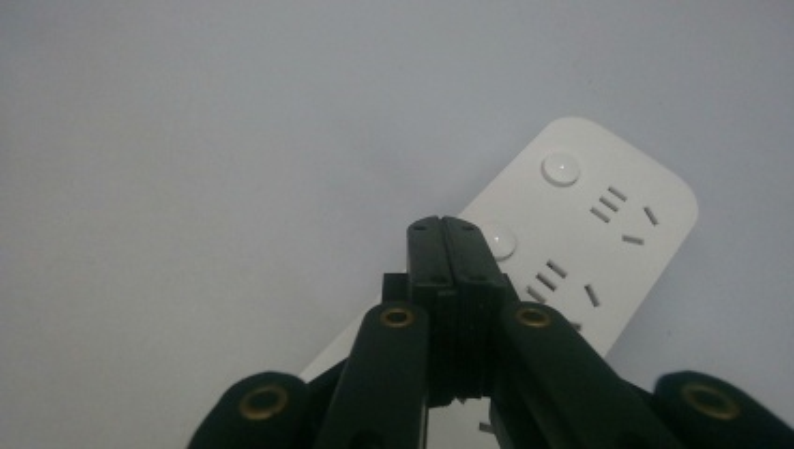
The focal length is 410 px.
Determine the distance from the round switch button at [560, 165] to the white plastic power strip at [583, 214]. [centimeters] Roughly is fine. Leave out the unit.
2
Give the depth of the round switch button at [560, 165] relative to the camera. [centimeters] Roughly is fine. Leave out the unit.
16
